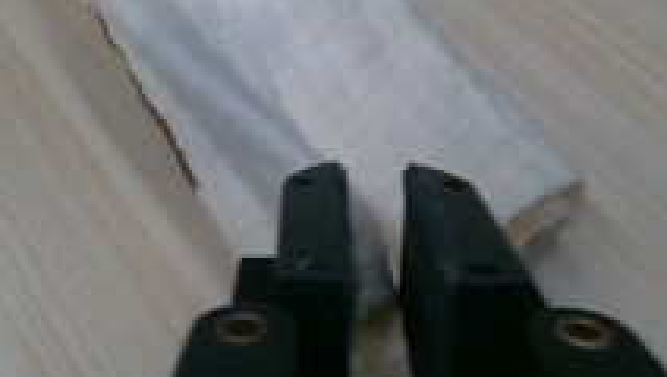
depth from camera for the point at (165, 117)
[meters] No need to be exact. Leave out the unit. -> 0.15
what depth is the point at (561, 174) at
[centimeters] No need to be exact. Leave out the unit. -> 12
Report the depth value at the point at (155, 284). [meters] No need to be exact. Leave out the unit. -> 0.14
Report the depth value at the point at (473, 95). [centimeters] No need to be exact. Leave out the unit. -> 12
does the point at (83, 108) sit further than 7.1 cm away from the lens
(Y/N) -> Y
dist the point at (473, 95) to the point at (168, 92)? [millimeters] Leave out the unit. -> 72
